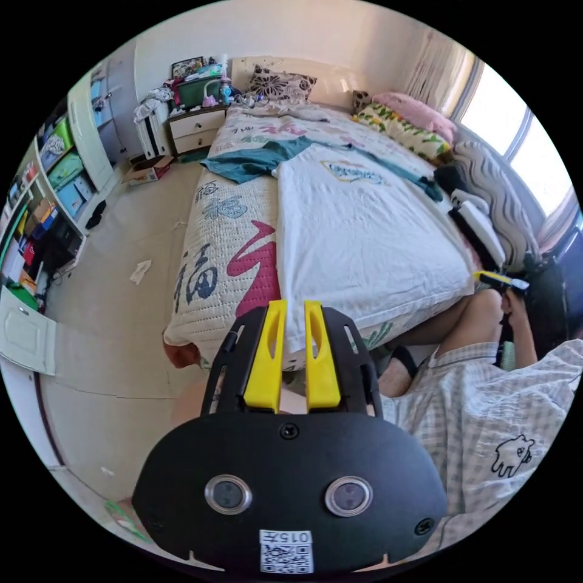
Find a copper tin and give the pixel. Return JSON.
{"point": null}
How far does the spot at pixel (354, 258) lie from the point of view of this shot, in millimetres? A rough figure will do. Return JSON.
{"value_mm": 281}
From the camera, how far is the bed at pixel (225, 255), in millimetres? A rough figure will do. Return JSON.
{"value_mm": 239}
